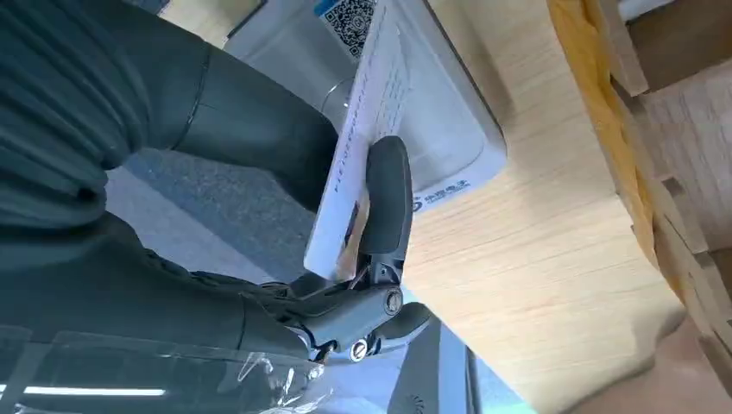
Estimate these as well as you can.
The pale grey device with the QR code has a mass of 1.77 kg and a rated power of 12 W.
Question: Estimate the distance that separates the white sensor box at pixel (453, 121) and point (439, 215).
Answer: ~0.094 metres.

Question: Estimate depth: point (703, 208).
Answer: ~0.147 metres.

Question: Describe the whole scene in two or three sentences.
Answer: A black robotic gripper holds a thin, pale card with printed text beside a light grey device that has a QR code and a logo. The device sits on a light wood-look surface, with brown wood-like pieces and a yellow-orange strip off to the right. Some clear plastic shows at the lower left.

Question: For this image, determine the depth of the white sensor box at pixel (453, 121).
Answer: ~0.168 metres.

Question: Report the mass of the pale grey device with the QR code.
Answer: 1.77 kg

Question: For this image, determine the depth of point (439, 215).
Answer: ~0.251 metres.

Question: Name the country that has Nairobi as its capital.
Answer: Kenya

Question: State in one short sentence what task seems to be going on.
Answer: A black gripper is holding a card over a pale grey device, apparently to place it there or pick it up.

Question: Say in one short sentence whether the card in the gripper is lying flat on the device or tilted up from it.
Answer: The card is tilted up from the device.

